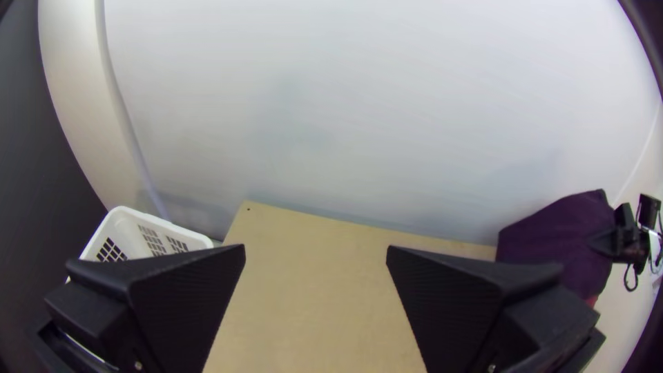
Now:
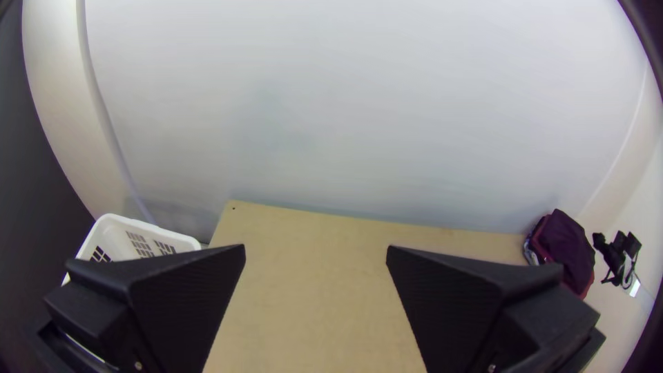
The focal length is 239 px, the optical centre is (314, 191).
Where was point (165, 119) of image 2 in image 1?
[183, 116]
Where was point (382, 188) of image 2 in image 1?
[398, 198]
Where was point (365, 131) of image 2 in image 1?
[385, 140]
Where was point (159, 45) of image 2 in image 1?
[179, 42]
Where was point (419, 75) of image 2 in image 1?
[442, 87]
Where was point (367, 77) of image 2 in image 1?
[390, 86]
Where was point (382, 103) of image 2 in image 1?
[404, 113]
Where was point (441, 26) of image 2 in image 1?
[466, 39]
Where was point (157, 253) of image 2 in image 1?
[168, 248]
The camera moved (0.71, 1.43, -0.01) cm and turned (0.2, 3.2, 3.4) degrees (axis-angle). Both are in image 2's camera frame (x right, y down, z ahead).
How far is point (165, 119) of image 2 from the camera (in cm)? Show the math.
Same point in image 1: (183, 116)
Lens distortion: too large to triangulate
Depth by eye ≈ 49.1 cm
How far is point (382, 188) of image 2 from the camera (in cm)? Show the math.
Same point in image 1: (398, 198)
Lens distortion: small
With the camera's turn undone = (398, 198) rotated by (-0.2, -3.2, -3.4) degrees = (384, 194)
Shift in y = 194 − 188 = 6 px, too small to triangulate
Depth by eye ≈ 59.2 cm
